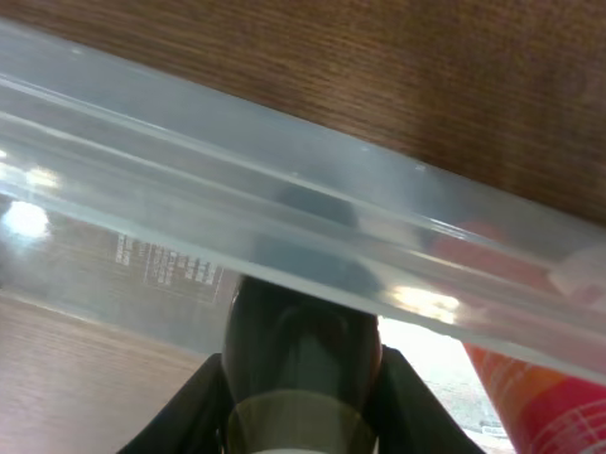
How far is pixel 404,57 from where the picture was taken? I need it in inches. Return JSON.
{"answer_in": 5.0}
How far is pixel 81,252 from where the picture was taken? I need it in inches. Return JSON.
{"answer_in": 6.3}
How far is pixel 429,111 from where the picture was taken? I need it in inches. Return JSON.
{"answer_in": 5.2}
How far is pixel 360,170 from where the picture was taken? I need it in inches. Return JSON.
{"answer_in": 5.5}
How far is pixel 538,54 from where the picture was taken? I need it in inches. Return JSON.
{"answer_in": 4.9}
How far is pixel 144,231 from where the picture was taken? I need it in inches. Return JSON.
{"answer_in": 6.1}
